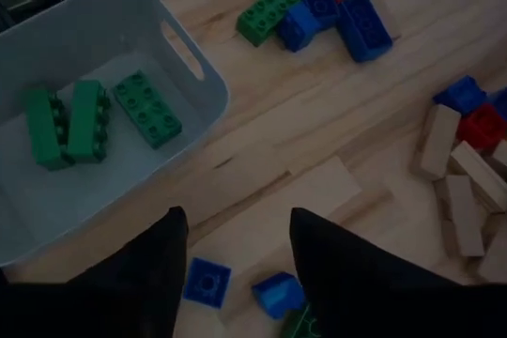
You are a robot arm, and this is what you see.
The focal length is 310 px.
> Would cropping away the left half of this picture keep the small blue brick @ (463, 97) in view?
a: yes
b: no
a
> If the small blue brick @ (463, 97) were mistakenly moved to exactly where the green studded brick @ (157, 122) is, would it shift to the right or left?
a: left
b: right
a
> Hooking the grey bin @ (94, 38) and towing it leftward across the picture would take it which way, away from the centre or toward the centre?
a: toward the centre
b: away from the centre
b
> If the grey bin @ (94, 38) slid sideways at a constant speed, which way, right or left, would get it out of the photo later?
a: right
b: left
a
